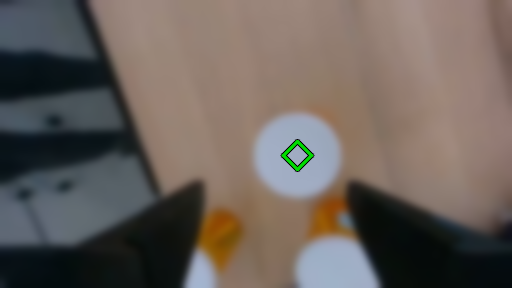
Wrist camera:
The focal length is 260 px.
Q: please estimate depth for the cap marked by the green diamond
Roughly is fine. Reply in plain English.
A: The range from the camera to the cap marked by the green diamond is 0.13 meters.
